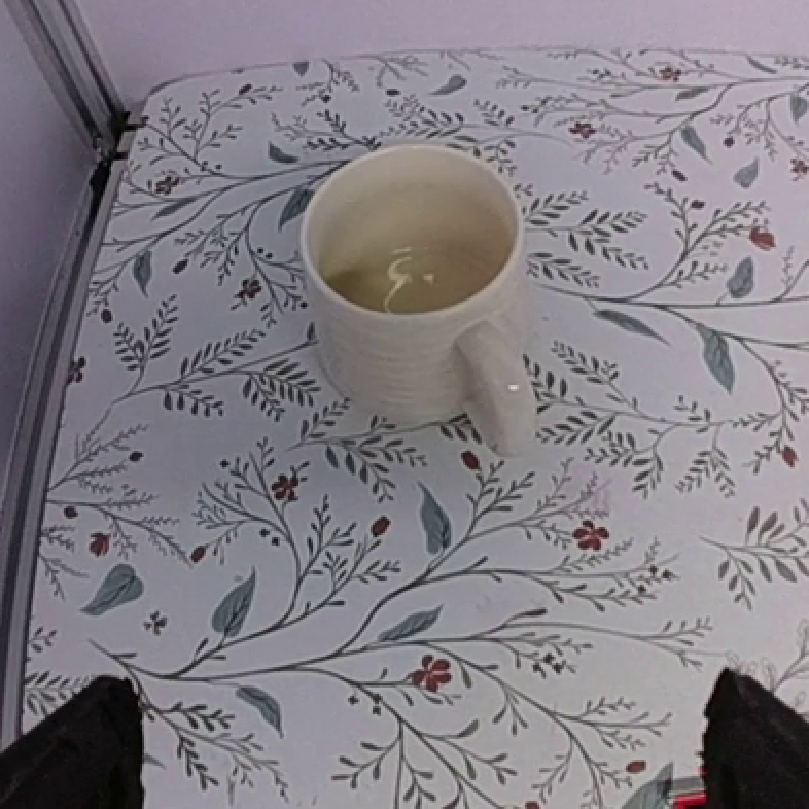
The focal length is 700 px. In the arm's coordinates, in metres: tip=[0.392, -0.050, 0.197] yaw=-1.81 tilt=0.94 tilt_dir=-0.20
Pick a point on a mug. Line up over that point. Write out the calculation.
Mug: at (410, 241)
Where the gripper would land: (448, 719)
Offset right in the image ≈ -0.014 m
Offset up in the image ≈ 0.212 m
Image right, in the arm's axes = (cos(yaw), sin(yaw)) = (cos(-1.81), sin(-1.81)) = (-0.237, -0.972)
Image up, in the arm's axes = (-sin(yaw), cos(yaw)) = (0.972, -0.237)
Move = offset right × image right + offset up × image up = -0.014 × (-0.237, -0.972) + 0.212 × (0.972, -0.237) = (0.209, -0.037) m
New position = tip + move = (0.392, -0.050) + (0.209, -0.037) = (0.601, -0.087) m
Length of the move = √(0.209² + (-0.037)²) = 0.212 m
Lined up already (within 0.02 m)? 0.212 ≥ 0.02, so no
